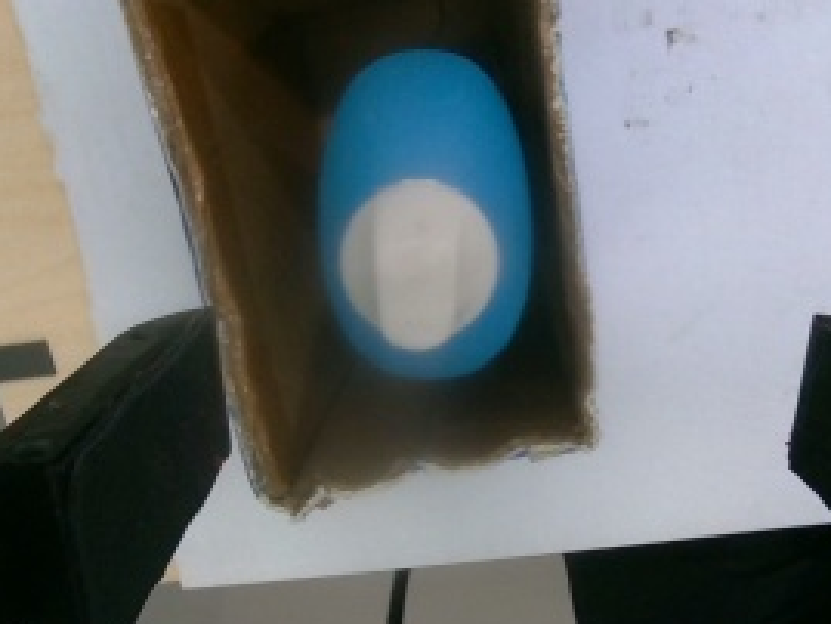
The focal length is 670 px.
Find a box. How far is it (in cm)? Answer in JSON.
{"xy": [236, 88], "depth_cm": 21.3}
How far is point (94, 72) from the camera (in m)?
0.327
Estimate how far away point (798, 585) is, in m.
0.455
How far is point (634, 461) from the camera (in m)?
0.353
